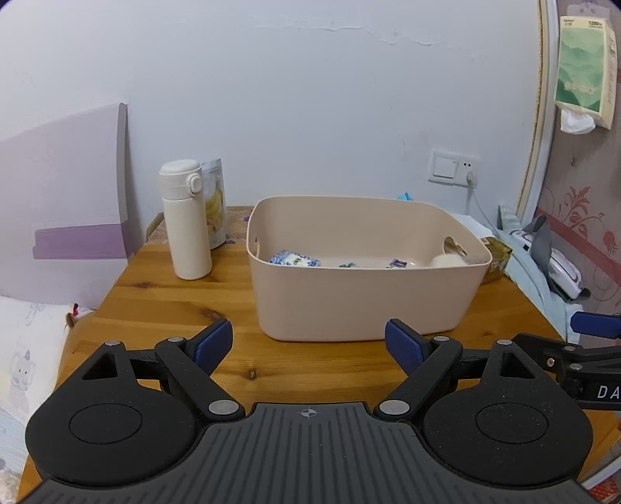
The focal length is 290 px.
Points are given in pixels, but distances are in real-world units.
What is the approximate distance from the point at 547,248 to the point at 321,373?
0.63 m

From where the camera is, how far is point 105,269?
618 millimetres

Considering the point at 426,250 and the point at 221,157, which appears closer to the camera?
the point at 426,250

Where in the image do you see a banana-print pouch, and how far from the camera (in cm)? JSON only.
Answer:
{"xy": [215, 209], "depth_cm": 50.6}

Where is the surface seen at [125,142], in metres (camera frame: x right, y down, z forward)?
(-0.465, -0.283, 0.587)

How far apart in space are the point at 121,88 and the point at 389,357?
792 mm

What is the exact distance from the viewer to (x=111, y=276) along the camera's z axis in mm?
627

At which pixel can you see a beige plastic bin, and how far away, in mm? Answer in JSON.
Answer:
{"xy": [361, 306], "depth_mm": 297}

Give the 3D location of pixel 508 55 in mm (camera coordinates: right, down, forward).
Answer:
(580, -580, 540)

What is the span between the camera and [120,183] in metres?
0.57

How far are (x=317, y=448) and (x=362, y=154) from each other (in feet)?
2.31

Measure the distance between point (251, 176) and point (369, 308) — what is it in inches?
19.58

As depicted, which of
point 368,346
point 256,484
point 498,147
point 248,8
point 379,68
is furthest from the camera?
point 498,147

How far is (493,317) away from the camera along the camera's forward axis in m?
0.38

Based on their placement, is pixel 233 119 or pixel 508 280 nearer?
pixel 508 280

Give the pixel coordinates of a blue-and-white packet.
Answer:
(295, 259)

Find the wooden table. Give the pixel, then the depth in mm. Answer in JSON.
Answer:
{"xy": [163, 310], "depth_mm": 368}

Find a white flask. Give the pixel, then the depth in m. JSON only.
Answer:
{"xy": [185, 218], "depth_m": 0.381}

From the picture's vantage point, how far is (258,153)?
65.3cm

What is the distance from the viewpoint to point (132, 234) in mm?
659

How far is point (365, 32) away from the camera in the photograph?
522mm

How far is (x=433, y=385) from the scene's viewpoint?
69 millimetres
